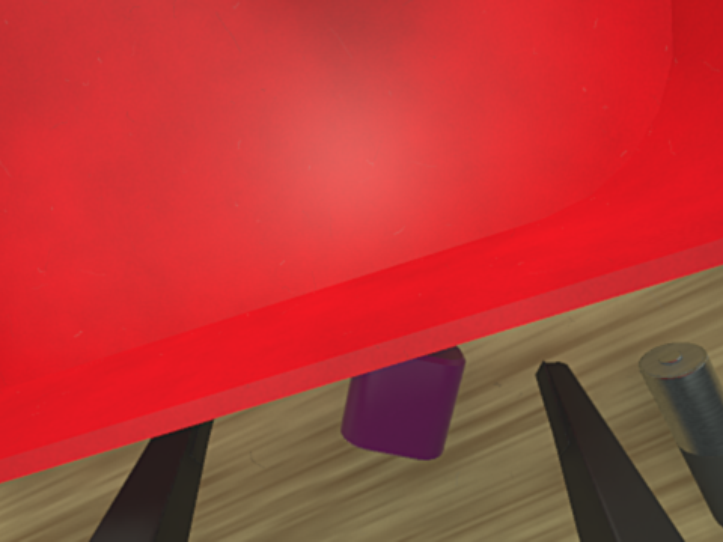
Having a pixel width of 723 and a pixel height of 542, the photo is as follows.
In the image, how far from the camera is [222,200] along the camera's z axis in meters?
0.144

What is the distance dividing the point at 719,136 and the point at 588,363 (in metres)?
0.087

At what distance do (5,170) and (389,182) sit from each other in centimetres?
13.0

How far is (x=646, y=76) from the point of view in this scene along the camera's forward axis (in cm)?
13.0

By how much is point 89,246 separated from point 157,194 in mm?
31

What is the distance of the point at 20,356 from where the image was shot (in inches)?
6.23

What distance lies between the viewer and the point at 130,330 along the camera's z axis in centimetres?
15.4

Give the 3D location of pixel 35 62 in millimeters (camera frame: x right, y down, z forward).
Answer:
(-105, -68, 140)

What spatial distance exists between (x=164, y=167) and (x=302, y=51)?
6.0cm

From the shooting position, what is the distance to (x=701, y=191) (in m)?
0.089

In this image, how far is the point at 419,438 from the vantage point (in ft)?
0.440

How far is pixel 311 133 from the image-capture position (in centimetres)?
13.9

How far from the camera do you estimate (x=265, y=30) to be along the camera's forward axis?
13.4 cm

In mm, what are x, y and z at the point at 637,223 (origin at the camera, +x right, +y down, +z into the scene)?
(63, -11, 91)
